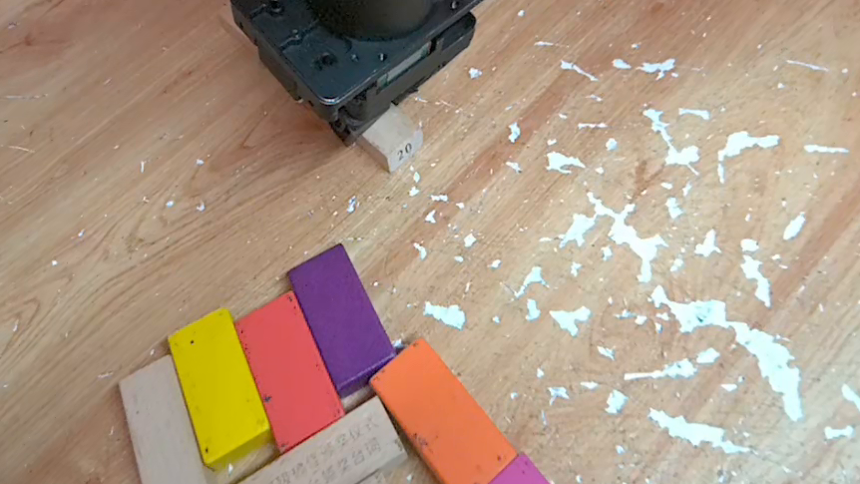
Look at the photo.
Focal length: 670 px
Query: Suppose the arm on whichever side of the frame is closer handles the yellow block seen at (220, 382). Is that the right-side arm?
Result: no
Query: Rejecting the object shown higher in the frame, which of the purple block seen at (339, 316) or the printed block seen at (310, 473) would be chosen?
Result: the printed block
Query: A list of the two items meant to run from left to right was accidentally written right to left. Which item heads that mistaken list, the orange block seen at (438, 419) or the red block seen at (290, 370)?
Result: the orange block
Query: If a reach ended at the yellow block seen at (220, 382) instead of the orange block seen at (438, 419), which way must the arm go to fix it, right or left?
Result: right
